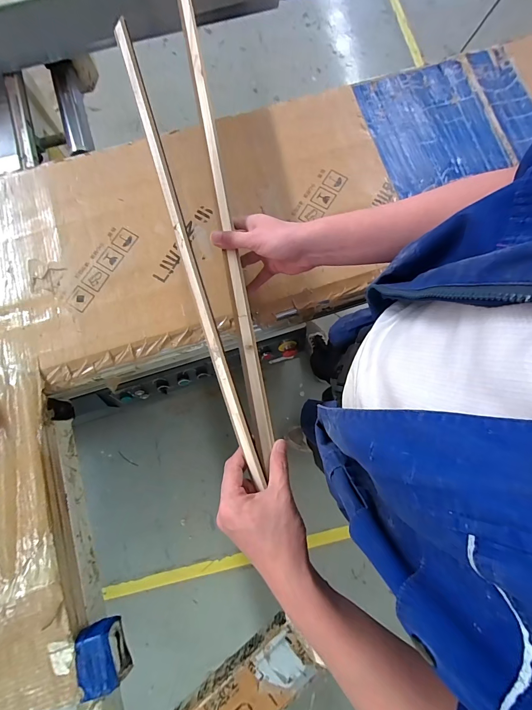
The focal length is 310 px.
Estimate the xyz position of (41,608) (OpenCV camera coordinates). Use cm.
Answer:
(-31.4, 35.4, 44.0)

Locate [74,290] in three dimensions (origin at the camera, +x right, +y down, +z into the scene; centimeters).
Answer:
(-32.0, -10.9, 52.7)

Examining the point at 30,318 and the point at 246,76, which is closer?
the point at 30,318

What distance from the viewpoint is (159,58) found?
1666 mm

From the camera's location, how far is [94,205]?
55.9cm

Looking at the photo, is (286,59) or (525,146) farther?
(286,59)

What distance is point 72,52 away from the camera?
0.625 m

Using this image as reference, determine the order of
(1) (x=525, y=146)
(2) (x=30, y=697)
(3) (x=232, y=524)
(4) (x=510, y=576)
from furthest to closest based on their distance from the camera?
(1) (x=525, y=146) > (2) (x=30, y=697) > (3) (x=232, y=524) > (4) (x=510, y=576)

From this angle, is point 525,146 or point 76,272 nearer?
point 76,272

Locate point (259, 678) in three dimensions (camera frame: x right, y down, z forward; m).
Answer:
(-0.008, 0.437, 0.426)

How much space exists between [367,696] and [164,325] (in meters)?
0.488

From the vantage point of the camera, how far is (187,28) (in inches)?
19.30

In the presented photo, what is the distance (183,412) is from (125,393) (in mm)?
641

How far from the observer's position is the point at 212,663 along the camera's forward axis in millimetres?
1345

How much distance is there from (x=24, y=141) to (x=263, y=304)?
560 millimetres

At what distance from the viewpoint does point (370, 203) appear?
550 mm

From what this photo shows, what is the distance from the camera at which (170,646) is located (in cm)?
134.5

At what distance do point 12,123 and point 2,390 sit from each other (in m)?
0.503

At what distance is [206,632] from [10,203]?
1774mm

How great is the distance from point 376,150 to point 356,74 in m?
1.627

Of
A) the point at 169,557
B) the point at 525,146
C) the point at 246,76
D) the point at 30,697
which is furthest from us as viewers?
the point at 246,76

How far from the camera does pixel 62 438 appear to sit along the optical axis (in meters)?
0.545

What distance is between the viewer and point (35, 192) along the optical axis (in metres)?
0.562
